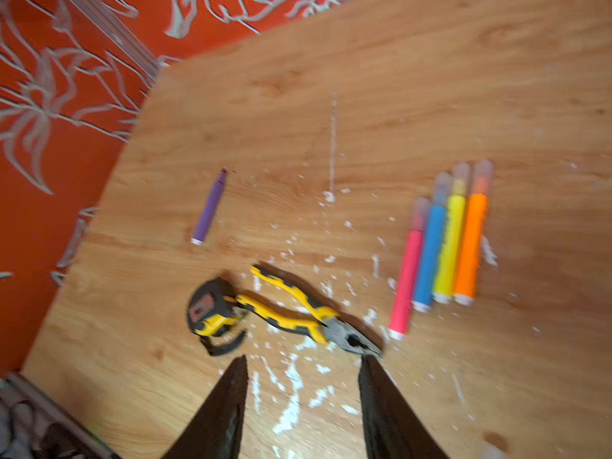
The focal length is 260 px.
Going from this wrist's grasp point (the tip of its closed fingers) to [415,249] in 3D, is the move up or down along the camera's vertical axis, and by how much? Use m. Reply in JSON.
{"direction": "up", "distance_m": 0.029}

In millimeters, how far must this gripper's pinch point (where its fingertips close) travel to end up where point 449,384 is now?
191

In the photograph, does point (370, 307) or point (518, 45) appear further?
point (518, 45)

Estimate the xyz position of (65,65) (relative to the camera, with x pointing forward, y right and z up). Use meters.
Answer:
(0.553, -0.532, 0.340)

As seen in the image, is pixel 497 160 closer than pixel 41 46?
Yes

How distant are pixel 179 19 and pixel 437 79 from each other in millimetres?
594

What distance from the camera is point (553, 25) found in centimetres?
28.3

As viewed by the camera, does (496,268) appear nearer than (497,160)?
Yes

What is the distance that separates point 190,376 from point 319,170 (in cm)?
30.1

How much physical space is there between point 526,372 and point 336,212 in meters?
0.22

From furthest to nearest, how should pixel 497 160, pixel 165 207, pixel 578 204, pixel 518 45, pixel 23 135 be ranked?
pixel 23 135, pixel 165 207, pixel 518 45, pixel 497 160, pixel 578 204

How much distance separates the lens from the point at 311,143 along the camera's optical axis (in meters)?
0.37

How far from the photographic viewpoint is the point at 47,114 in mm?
532

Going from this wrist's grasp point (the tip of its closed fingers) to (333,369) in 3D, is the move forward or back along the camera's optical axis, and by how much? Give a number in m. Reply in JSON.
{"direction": "forward", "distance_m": 0.167}

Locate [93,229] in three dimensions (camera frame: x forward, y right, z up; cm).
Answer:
(54.9, -45.8, 0.1)

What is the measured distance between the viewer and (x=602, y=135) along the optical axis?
232 mm

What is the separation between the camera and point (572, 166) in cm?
23.4

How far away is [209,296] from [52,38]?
2.161 feet

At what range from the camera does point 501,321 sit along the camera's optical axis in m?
0.22

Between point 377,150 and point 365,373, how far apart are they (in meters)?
0.28

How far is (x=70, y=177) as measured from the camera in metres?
0.57

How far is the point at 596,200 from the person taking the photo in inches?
8.66

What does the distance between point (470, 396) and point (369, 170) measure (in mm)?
230

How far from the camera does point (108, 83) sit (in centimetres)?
62.8

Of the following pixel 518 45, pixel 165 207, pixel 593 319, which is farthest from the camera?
pixel 165 207

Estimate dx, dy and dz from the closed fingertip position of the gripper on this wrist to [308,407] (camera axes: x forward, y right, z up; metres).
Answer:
(0.165, 0.004, -0.118)

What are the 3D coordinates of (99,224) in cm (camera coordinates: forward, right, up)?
(54.6, -44.2, 1.1)
